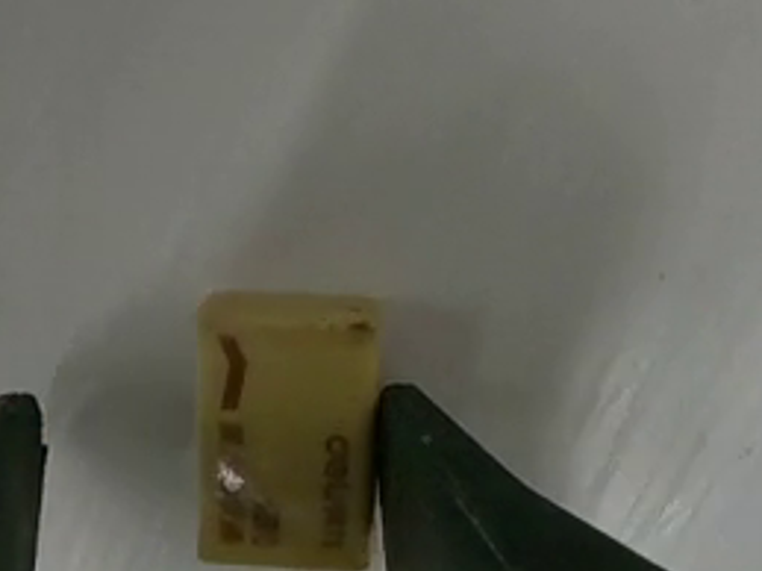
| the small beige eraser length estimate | 3.4 cm. |
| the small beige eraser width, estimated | 2.1 cm. |
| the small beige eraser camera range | 14.1 cm. |
